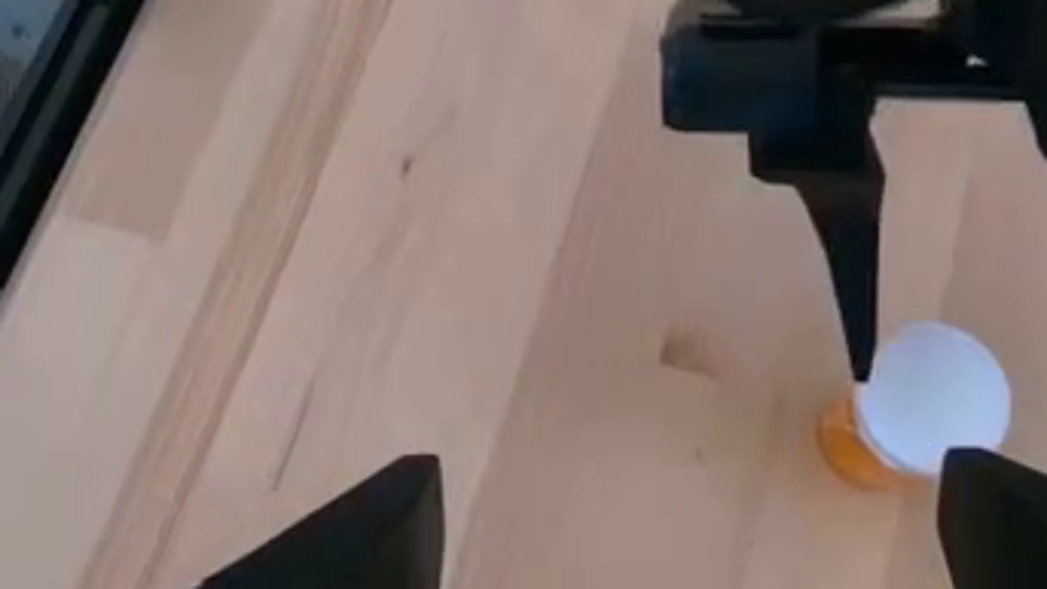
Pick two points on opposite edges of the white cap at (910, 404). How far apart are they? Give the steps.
Physical span ≈ 4.5 cm
Endpoints: (859, 428), (995, 367)
Span in the image = √((995 - 859)² + (428 - 367)²) = 149 px
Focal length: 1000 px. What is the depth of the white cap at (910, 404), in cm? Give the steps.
Depth = focal length × physical span / span in the image = 1000 × 4.5 / 149 = 30.2 cm
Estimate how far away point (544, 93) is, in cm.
38.5
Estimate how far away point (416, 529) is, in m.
0.09
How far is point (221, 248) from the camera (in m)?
0.37
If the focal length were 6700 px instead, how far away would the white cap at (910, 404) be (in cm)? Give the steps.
Depth = focal length × physical span / span in the image = 6700 × 4.5 / 149 = 202.3 cm
